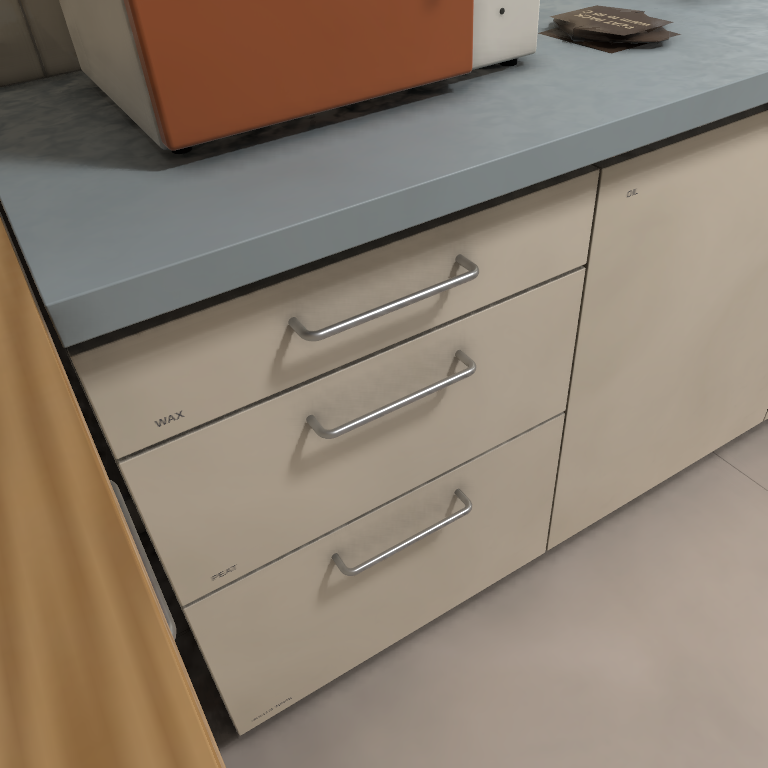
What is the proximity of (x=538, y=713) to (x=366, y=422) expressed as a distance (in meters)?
0.691

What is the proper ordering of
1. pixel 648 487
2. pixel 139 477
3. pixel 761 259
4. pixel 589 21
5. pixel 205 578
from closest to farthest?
pixel 139 477
pixel 205 578
pixel 589 21
pixel 761 259
pixel 648 487

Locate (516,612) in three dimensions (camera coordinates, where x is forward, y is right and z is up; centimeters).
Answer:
(128.9, 24.5, -42.3)

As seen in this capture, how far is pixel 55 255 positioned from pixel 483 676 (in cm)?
98.3

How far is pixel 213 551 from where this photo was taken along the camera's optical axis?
0.798 metres

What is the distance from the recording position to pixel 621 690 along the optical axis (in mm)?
1166

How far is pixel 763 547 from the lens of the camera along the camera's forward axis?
1.363m

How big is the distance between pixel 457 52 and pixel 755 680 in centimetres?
109.3

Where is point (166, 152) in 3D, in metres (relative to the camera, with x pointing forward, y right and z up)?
(0.721, -0.225, 0.240)

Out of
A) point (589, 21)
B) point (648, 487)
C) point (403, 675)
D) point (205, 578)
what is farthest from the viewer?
point (648, 487)

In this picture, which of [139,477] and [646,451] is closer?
[139,477]

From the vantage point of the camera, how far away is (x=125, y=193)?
2.127 feet

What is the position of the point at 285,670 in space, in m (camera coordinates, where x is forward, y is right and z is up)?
(1.013, -0.143, -0.417)

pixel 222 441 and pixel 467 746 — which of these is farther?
pixel 467 746

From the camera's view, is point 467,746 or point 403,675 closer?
point 467,746

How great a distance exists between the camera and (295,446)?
77.7 centimetres

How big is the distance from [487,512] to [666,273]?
43.8cm

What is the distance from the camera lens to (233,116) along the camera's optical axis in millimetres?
676

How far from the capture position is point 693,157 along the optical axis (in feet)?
2.871

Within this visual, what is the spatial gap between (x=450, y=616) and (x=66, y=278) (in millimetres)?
985

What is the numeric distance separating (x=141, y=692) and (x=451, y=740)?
38.58 inches

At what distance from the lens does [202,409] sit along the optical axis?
26.83 inches

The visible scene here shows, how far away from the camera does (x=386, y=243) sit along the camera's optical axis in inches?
27.32
